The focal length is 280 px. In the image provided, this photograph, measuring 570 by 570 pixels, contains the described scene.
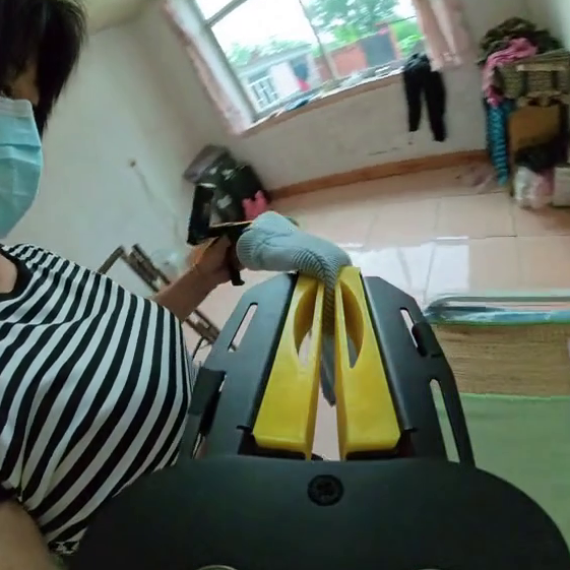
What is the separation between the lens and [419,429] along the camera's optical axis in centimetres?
5.8

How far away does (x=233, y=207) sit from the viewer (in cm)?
318.6

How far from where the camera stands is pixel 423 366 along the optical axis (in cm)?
7.2

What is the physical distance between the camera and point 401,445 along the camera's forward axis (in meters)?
0.059

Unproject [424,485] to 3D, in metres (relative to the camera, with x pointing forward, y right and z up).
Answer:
(0.043, 0.025, -0.039)

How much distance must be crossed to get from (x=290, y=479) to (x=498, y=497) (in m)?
0.042

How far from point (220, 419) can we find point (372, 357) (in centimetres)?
4.4

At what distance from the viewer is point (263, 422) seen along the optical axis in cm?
6.6

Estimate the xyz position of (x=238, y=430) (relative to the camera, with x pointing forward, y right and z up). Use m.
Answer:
(0.064, -0.012, -0.035)

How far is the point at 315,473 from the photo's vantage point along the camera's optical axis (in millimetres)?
49

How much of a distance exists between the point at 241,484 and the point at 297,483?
11mm

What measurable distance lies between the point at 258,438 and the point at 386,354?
4.2cm

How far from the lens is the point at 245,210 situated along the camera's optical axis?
3206 millimetres

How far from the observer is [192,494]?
0.047 metres

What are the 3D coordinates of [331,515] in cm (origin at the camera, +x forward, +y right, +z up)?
(4.2, 0.7, -4.2)

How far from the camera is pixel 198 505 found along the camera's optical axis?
0.045 meters
